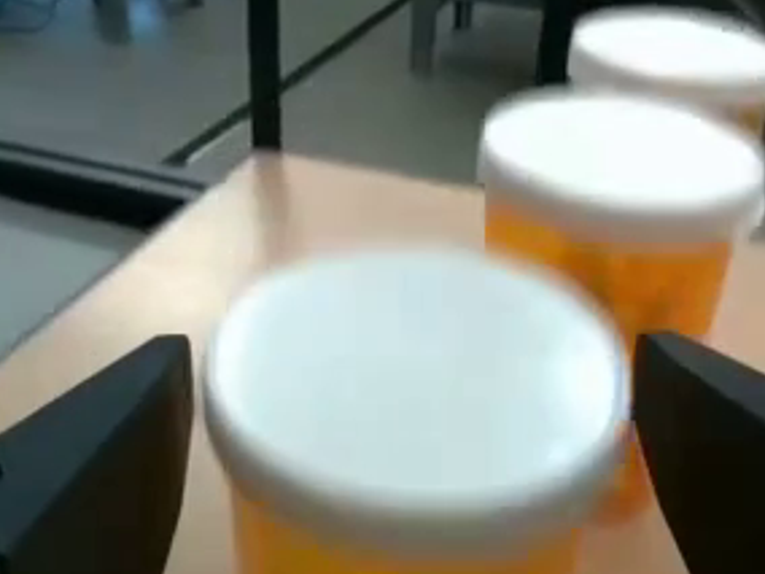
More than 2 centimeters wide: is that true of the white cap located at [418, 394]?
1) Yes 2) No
1
